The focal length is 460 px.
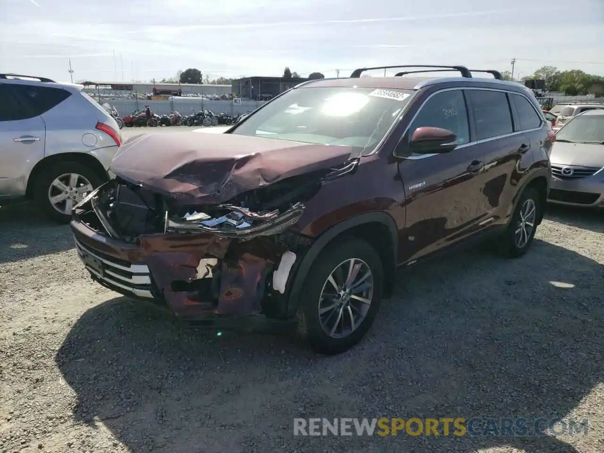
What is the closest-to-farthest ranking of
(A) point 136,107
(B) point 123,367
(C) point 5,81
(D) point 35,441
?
(D) point 35,441, (B) point 123,367, (C) point 5,81, (A) point 136,107

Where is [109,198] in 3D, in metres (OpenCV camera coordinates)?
(-1.43, -0.20, 3.39)

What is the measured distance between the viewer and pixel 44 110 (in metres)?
5.89

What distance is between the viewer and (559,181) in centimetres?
734

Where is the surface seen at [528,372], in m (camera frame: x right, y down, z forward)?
(1.57, 1.01, 3.17)

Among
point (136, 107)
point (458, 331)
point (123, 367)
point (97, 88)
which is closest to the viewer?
point (123, 367)

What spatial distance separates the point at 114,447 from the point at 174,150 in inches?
72.3

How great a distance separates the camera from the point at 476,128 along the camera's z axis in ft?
13.9

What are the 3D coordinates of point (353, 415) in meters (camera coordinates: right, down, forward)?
(0.30, 1.10, 2.66)

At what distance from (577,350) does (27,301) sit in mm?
4481

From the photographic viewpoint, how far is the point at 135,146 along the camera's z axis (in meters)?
3.46

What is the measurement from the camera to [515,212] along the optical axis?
16.5ft

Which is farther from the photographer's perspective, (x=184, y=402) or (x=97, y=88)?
(x=97, y=88)

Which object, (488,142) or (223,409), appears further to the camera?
(488,142)

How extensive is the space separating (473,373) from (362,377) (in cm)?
78

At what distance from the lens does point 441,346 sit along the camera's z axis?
347cm

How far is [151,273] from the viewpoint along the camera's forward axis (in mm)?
2697

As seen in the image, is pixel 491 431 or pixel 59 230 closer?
pixel 491 431

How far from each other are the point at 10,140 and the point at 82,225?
3178 mm

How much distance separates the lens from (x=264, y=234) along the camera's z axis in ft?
8.40

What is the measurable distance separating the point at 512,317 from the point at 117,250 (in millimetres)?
3243

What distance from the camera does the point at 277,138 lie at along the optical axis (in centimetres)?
379

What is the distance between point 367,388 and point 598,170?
6182 millimetres
